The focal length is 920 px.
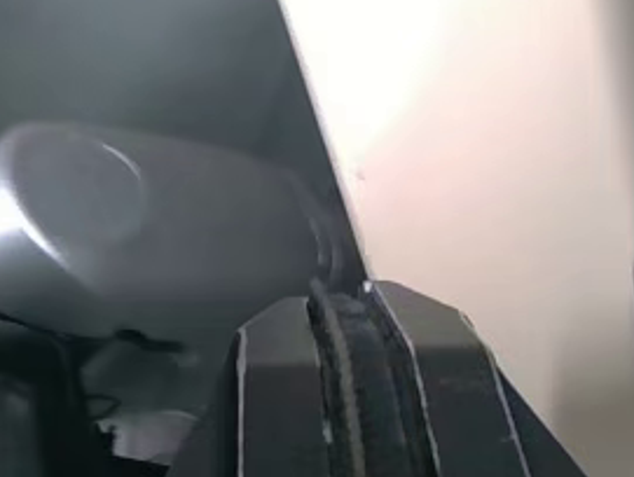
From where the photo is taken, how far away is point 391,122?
0.196m

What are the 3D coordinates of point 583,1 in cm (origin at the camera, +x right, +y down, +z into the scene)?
(5.5, -4.9, 19.2)

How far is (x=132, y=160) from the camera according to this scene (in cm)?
35.7

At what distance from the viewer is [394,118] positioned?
196 mm

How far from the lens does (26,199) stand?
30.6 cm

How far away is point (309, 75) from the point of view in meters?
0.208

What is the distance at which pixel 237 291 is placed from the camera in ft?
1.248

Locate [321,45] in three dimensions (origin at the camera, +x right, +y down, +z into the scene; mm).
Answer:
(1, -44, 210)

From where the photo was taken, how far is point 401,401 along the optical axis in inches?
2.80

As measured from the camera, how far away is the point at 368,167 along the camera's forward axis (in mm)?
192

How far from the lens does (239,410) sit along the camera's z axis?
68 mm
